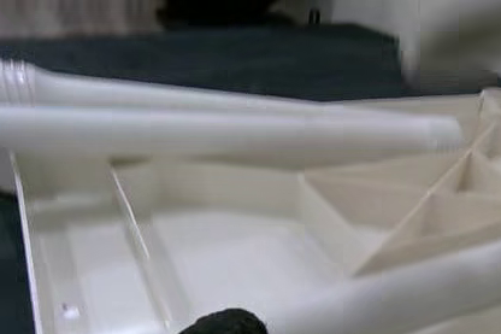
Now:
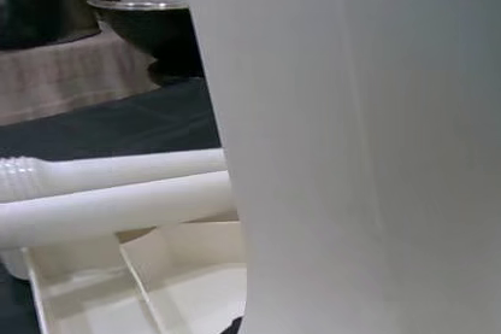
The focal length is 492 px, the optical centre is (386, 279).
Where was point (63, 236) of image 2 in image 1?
[54, 150]
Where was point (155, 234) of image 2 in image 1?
[150, 167]
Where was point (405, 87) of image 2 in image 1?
out of view
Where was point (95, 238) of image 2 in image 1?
[87, 158]
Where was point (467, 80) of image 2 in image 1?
out of view
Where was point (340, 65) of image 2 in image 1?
out of view
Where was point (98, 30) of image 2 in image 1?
out of view
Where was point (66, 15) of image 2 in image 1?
out of view
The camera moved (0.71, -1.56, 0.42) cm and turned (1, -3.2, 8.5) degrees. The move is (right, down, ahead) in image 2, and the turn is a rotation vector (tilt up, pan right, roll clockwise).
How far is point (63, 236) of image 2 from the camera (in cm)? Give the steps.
Match in image 1: (54, 150)
Lens distortion: small
Corrected for the turn = (54, 150) rotated by (-1, 3.2, -8.5) degrees = (80, 210)
Shift in y = 210 - 236 = -26 px
Pixels from centre = 210 - 279 = -69 px
Depth = (focal length * move down - pixels from centre * move ahead) / shift = (492 * (-1.56) - (-69) * 0.42) / (-26) = (-767.52 - (-28.98)) / (-26) = -738.54 / (-26) = 28.4 cm
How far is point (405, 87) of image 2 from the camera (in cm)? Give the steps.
Match in image 1: out of view, so can't triangulate
Depth: about 5.8 cm
